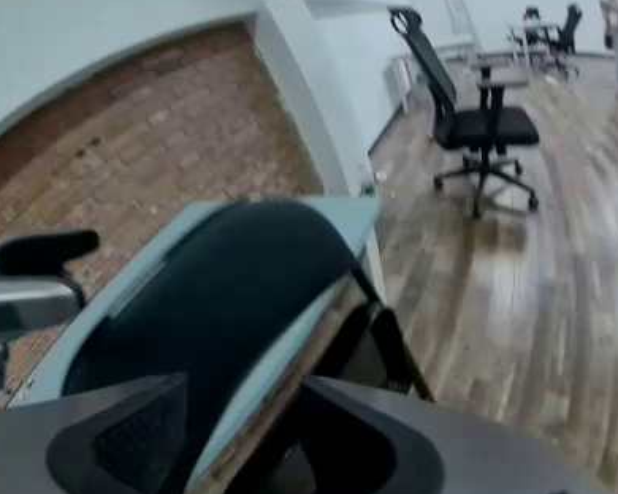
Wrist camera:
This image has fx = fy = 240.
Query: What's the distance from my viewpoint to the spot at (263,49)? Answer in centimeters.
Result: 118.5
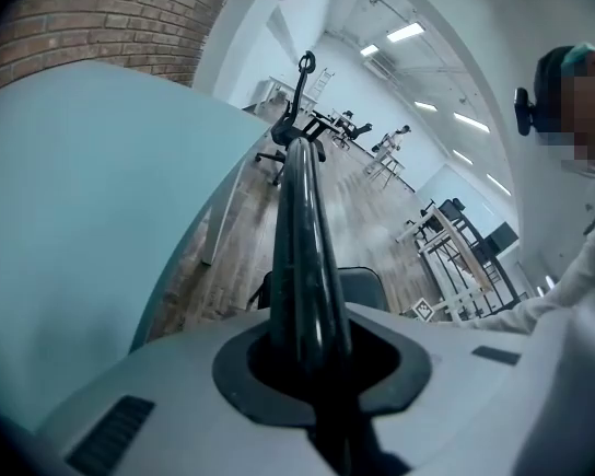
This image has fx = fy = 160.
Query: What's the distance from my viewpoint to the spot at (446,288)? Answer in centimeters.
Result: 190.2
